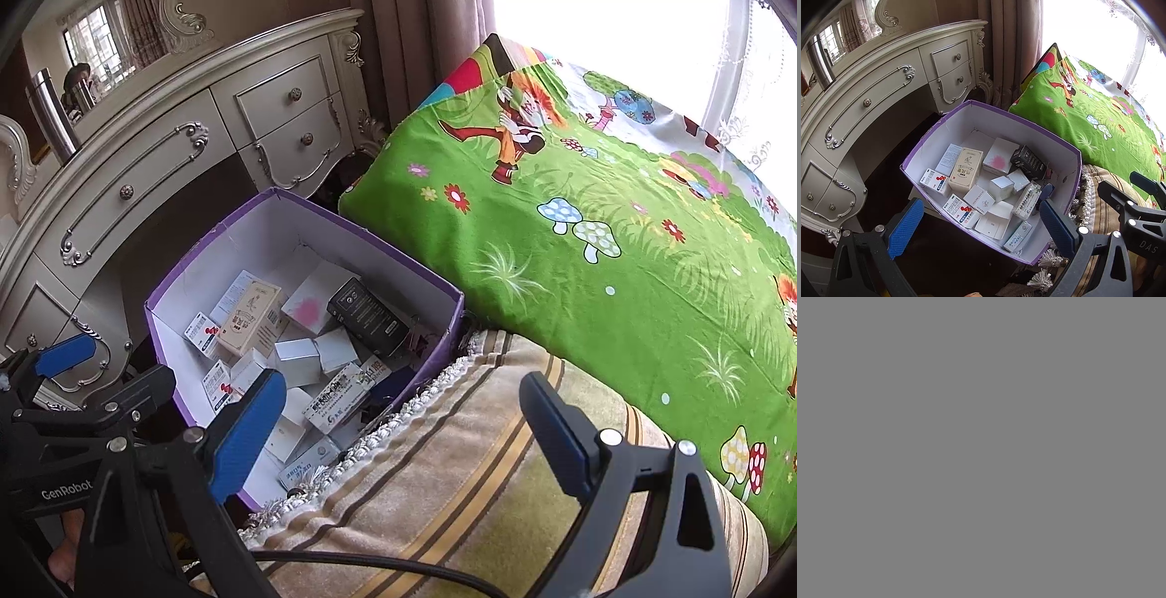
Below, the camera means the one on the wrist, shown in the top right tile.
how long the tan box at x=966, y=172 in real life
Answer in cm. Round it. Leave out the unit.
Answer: 10
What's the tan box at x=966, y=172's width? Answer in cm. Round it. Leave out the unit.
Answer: 6
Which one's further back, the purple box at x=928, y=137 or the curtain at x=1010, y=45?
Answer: curtain
